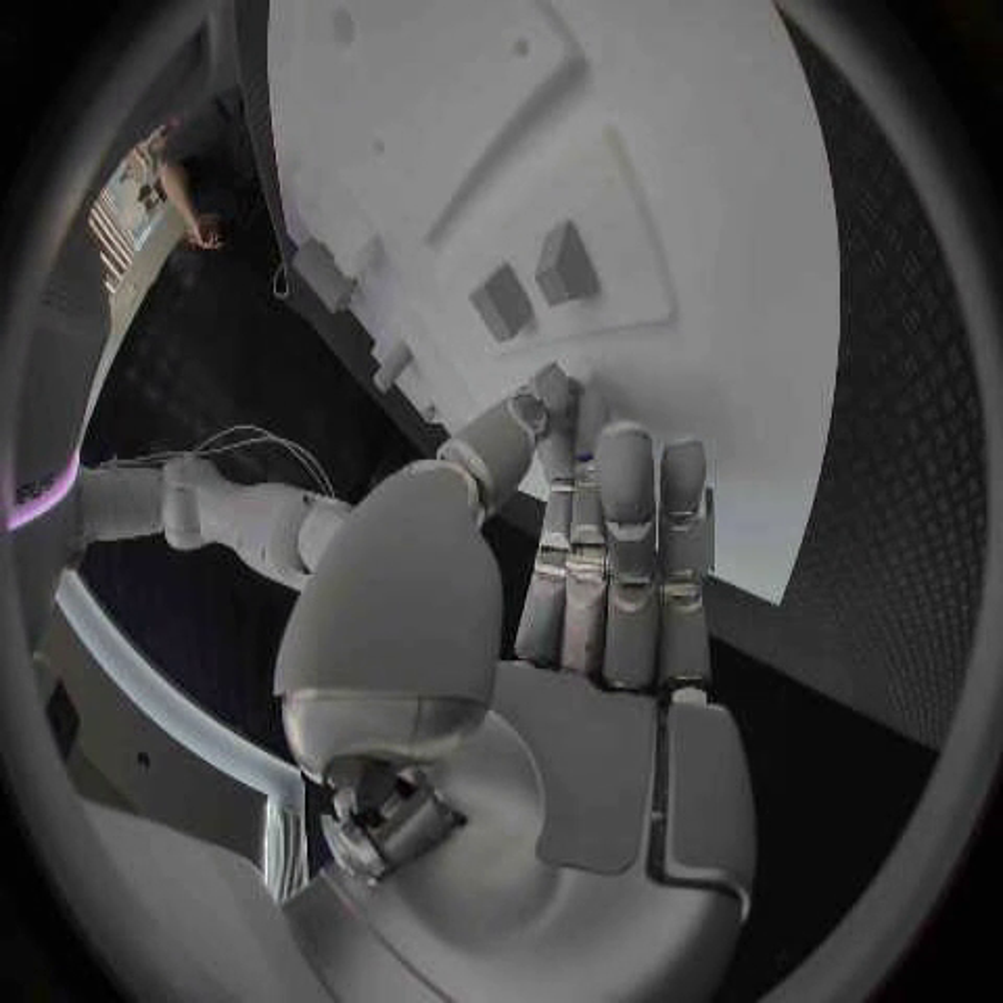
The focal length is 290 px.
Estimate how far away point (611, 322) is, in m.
0.089
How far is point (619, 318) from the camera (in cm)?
8.5
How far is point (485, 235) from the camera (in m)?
0.099
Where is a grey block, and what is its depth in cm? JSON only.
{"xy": [502, 304], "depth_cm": 10.0}
